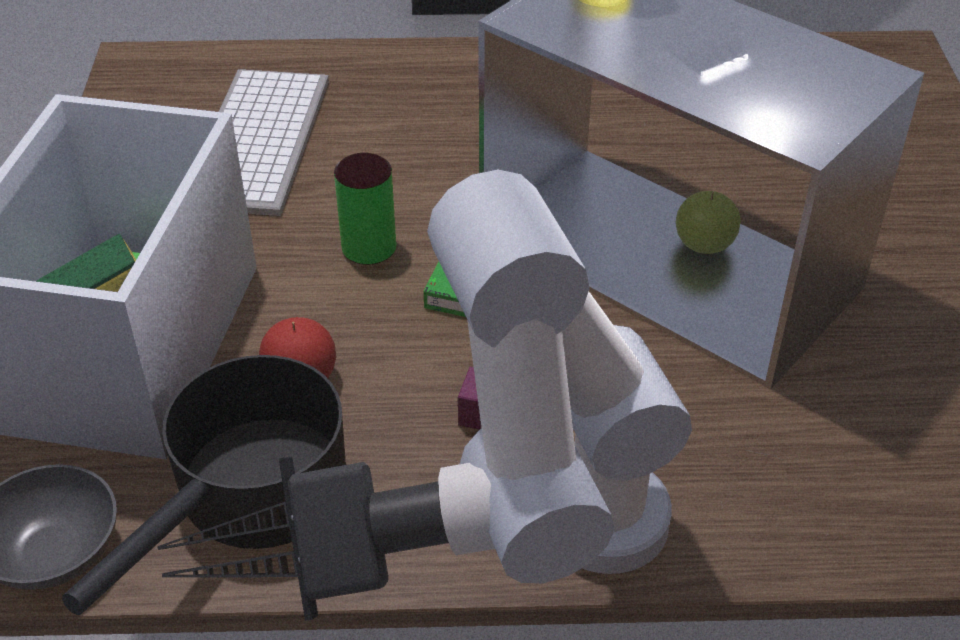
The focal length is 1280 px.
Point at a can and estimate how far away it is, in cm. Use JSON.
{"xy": [365, 208], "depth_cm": 145.6}
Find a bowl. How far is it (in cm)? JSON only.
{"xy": [53, 525], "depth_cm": 123.9}
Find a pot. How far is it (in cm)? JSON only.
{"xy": [233, 448], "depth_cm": 130.9}
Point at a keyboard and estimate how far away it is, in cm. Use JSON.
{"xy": [272, 131], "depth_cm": 169.2}
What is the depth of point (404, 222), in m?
1.577
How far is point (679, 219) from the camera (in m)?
1.498
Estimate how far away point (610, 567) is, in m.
1.191
